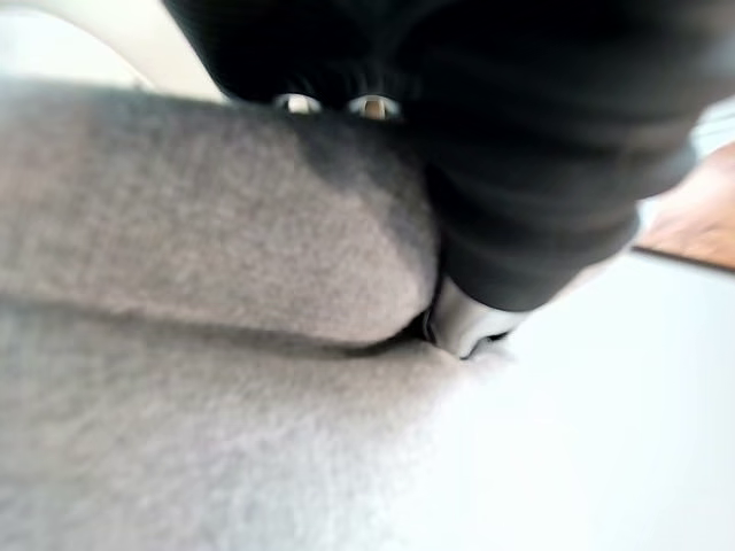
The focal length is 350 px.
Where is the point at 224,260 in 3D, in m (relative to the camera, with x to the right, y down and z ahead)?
(-0.028, -0.005, 0.064)

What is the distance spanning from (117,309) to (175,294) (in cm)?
1.0

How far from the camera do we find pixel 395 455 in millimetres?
77

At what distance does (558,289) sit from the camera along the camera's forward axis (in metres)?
0.07

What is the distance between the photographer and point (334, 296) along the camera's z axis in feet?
0.23

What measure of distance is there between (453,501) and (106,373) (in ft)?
0.25

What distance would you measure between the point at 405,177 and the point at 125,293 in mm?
54

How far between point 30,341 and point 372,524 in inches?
2.73

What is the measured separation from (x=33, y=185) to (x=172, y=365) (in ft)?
0.12

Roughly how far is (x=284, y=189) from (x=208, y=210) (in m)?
0.01

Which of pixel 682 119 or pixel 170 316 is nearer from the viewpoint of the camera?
pixel 682 119

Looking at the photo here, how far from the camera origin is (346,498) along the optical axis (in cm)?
7.0

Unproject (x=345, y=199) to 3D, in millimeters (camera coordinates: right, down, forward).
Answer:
(-6, -16, 64)

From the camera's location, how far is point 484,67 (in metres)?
0.05

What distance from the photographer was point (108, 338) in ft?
0.20

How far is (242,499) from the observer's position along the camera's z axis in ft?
0.20

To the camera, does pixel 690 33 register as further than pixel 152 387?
No

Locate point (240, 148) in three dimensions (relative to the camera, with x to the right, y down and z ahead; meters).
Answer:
(-0.024, -0.023, 0.060)

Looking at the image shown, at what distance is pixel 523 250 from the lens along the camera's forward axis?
6.1 cm

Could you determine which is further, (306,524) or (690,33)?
(306,524)

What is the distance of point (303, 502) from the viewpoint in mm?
67
